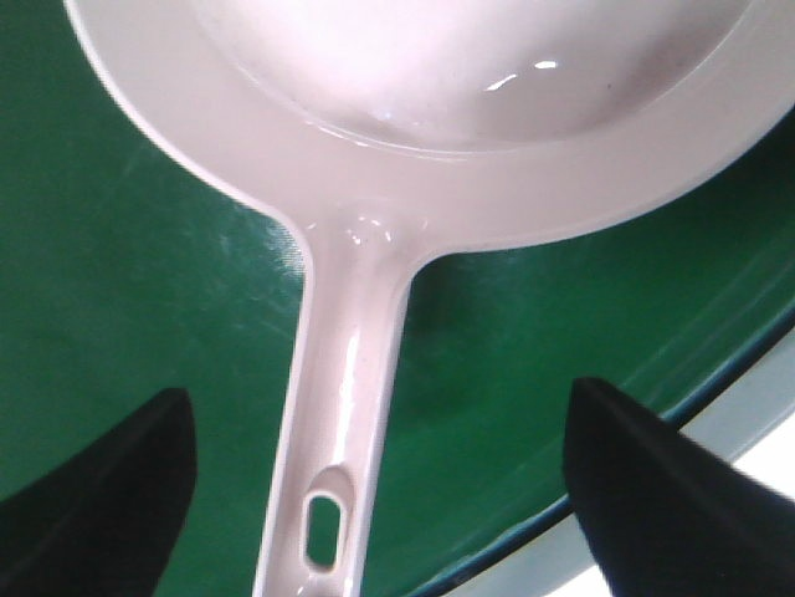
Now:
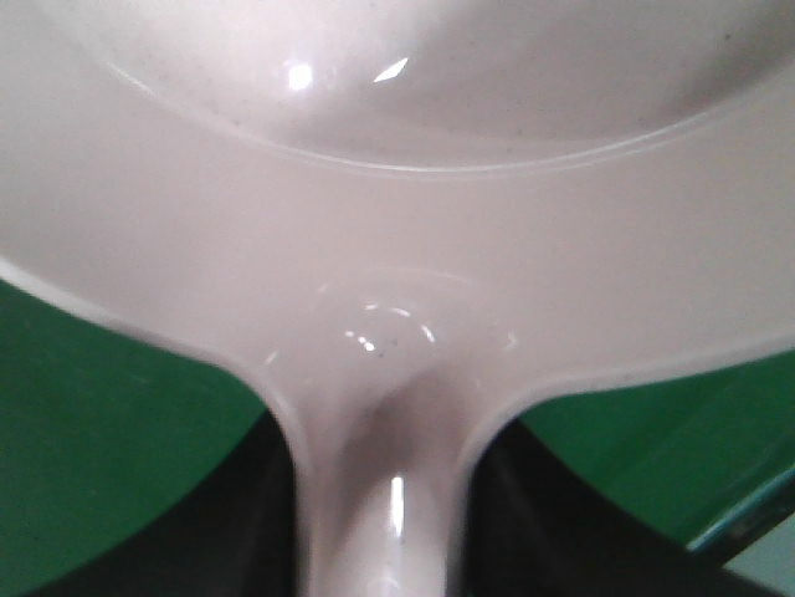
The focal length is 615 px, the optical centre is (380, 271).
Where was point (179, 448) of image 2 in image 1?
[240, 340]
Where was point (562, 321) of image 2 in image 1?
[480, 224]
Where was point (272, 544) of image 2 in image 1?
on the gripper
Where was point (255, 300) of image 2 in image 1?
[307, 195]
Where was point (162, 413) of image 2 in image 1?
[232, 311]
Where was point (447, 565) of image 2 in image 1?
[393, 344]
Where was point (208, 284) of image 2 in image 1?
[282, 182]
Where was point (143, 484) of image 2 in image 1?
[210, 367]
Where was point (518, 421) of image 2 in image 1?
on the gripper
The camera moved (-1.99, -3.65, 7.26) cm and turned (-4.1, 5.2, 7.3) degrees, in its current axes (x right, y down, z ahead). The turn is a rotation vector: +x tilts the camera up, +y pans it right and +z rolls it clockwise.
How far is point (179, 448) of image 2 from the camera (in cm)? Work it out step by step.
Same point in image 1: (240, 340)
Lens distortion: small
With the camera's turn undone = (240, 340) rotated by (4.1, -5.2, -7.3) degrees = (189, 318)
Parallax in y = 318 - 448 = -130 px
Pixels from centre = 318 - 271 = 47 px
Depth = (focal length * move down - pixels from centre * move ahead) / parallax = (615 * (-3.65) - 47 * 7.26) / (-130) = (-2244.75 - 341.22) / (-130) = -2585.97 / (-130) = 19.9 cm
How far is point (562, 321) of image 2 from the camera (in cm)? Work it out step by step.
Same point in image 1: (480, 224)
Lens distortion: small
With the camera's turn undone = (480, 224) rotated by (4.1, -5.2, -7.3) degrees = (415, 171)
Parallax in y = 171 - 321 = -150 px
Pixels from centre = 171 - 271 = -100 px
Depth = (focal length * move down - pixels from centre * move ahead) / parallax = (615 * (-3.65) - (-100) * 7.26) / (-150) = (-2244.75 - (-726)) / (-150) = -1518.75 / (-150) = 10.1 cm
